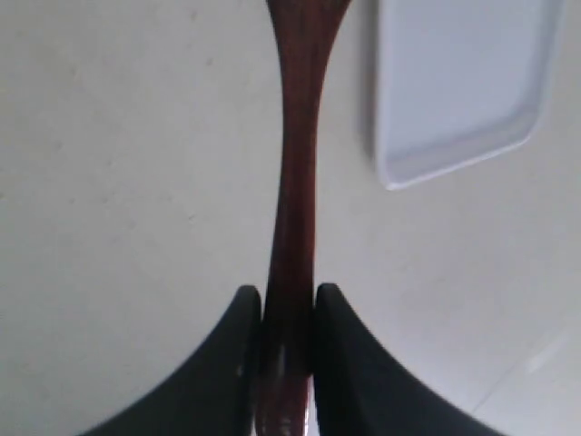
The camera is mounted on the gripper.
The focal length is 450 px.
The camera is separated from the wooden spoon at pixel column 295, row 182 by 0.10m.
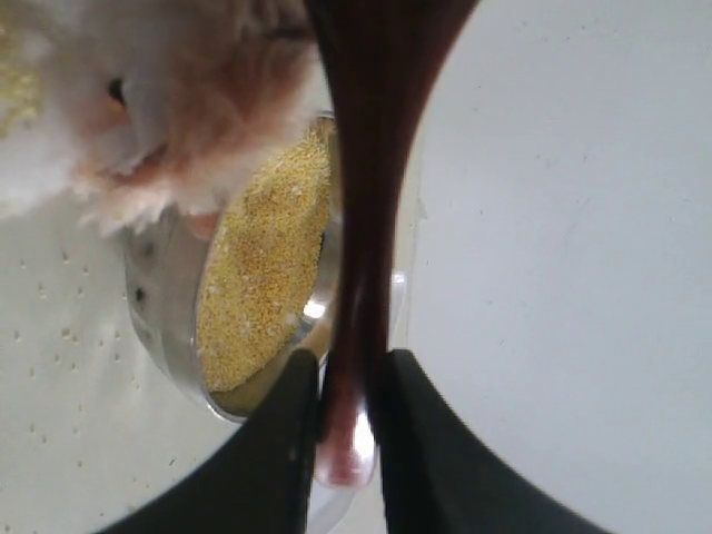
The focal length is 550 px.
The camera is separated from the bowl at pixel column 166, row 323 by 0.19m.
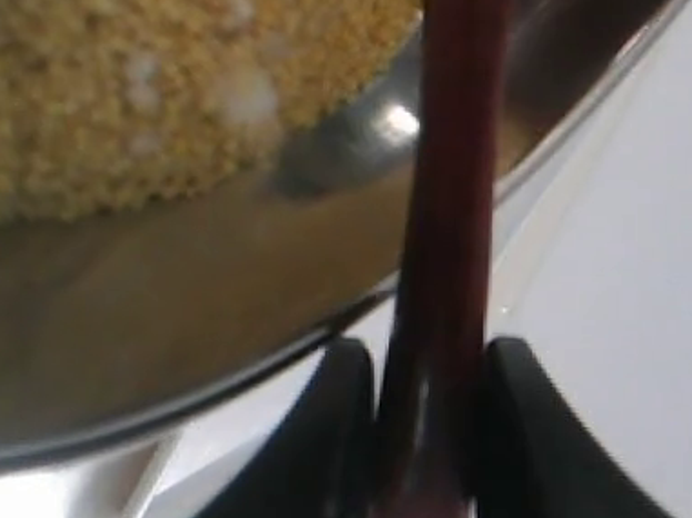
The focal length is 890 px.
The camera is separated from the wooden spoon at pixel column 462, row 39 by 0.09m.
